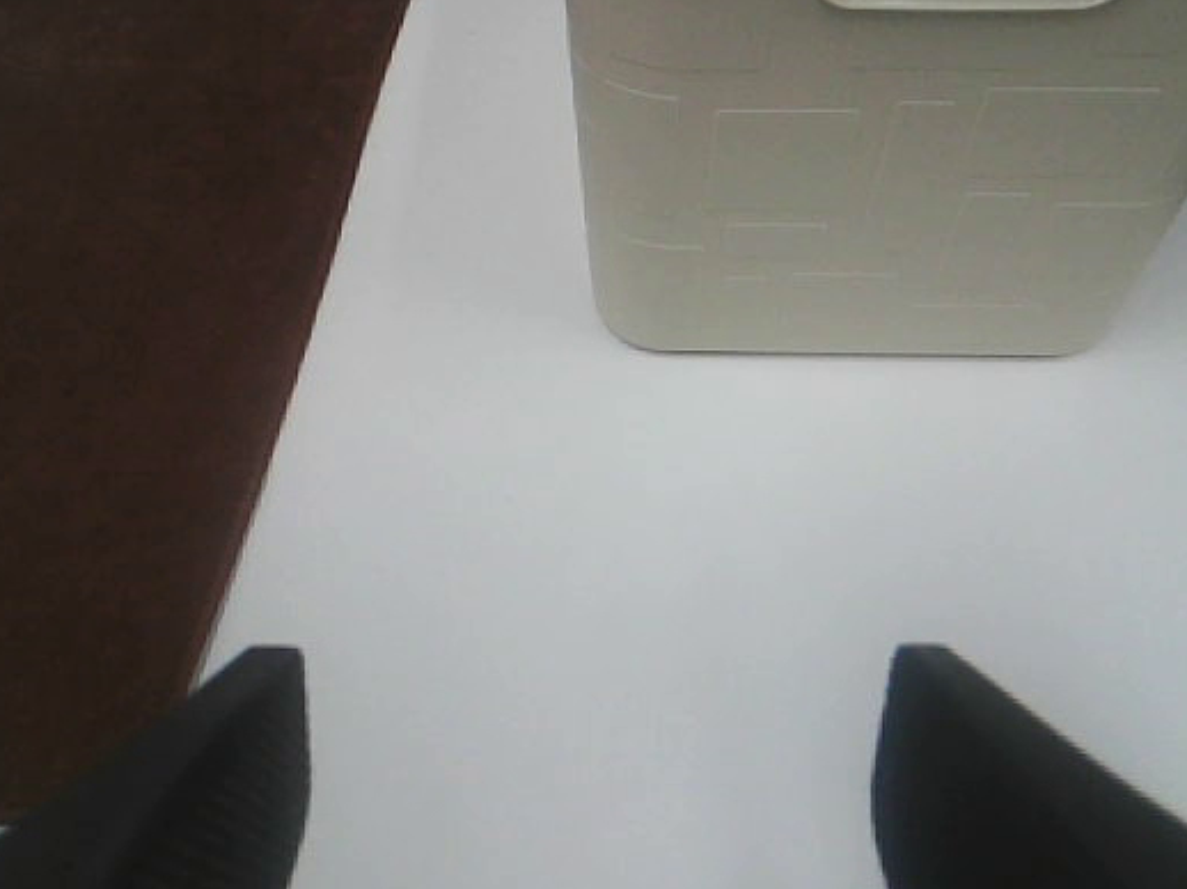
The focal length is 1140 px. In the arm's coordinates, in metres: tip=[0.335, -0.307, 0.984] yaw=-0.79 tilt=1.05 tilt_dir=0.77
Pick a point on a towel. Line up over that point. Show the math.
Towel: pixel (90, 337)
Going straight down, the gripper lands: below the image
Error right in the image ≈ -0.194 m
Error up in the image ≈ 0.282 m
Image right, in the arm's axes = (cos(yaw), sin(yaw)) = (cos(-0.79), sin(-0.79)) = (0.704, -0.710)
Image up, in the arm's axes = (-sin(yaw), cos(yaw)) = (0.710, 0.704)
Move = error right * image right + error up * image up = -0.194 * (0.704, -0.710) + 0.282 * (0.710, 0.704) = (0.064, 0.336) m
Target = tip + move = (0.335, -0.307) + (0.064, 0.336) = (0.399, 0.029) m
Distance to move = sqrt(0.064^2 + 0.336^2) = 0.342 m
Lined up before the move (within 0.02 m)? 0.342 >= 0.02, so no
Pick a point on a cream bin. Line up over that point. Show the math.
Cream bin: pixel (890, 150)
Going straight down, the gripper lands: below the image
Error right in the image ≈ 0.104 m
Error up in the image ≈ 0.256 m
Image right, in the arm's axes = (cos(yaw), sin(yaw)) = (cos(-0.79), sin(-0.79)) = (0.704, -0.710)
Image up, in the arm's axes = (-sin(yaw), cos(yaw)) = (0.710, 0.704)
Move = error right * image right + error up * image up = 0.104 * (0.704, -0.710) + 0.256 * (0.710, 0.704) = (0.255, 0.106) m
Target = tip + move = (0.335, -0.307) + (0.255, 0.106) = (0.590, -0.201) m
Distance to move = sqrt(0.255^2 + 0.106^2) = 0.276 m
Lined up before the move (within 0.02 m)? 0.276 >= 0.02, so no
